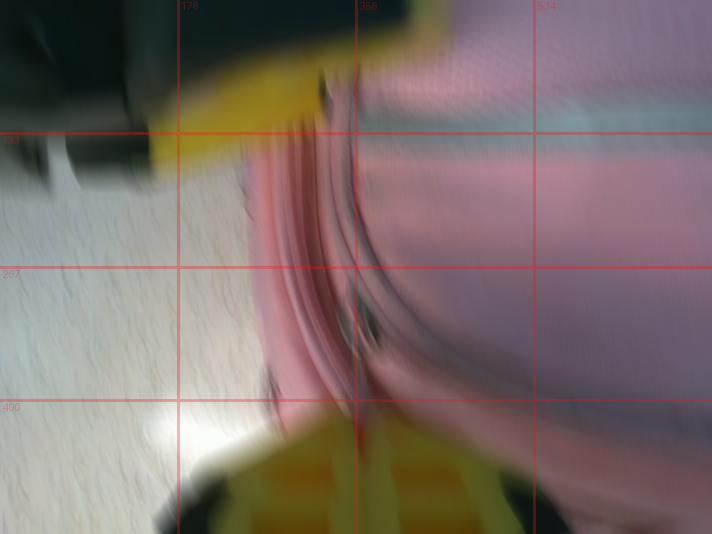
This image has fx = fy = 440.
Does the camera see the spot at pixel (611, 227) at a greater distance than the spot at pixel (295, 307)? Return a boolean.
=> false
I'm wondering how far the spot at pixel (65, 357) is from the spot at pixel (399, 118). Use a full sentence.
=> A straight line from the spot at pixel (399, 118) to the spot at pixel (65, 357) would be 0.232 metres long.
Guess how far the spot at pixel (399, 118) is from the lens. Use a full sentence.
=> The spot at pixel (399, 118) has a depth from the camera of 0.111 metres.
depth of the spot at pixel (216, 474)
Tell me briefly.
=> The depth of the spot at pixel (216, 474) is 0.066 metres.
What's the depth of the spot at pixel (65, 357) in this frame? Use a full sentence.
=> The distance between the lens and the spot at pixel (65, 357) is 0.239 metres.
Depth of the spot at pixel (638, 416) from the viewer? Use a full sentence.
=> From where the picture was taken, the spot at pixel (638, 416) is about 0.095 metres away.
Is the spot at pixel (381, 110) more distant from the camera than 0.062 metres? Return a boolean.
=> true
